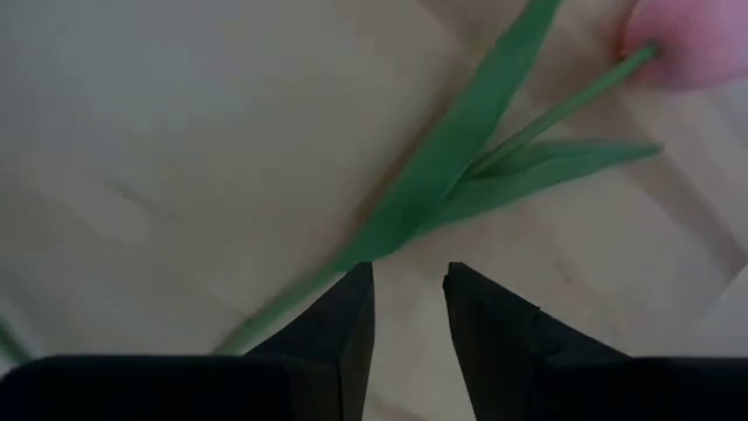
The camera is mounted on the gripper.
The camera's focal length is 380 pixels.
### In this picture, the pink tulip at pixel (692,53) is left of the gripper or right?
That's right.

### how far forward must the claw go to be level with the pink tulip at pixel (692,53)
The pink tulip at pixel (692,53): 2.4 centimetres.

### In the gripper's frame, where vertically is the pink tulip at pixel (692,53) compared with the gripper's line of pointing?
You need 6.1 centimetres up.

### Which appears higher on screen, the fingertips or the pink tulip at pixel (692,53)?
The pink tulip at pixel (692,53) is higher in the image.

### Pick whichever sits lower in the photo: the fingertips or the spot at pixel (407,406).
In the photo, the spot at pixel (407,406) appears lower than the fingertips.

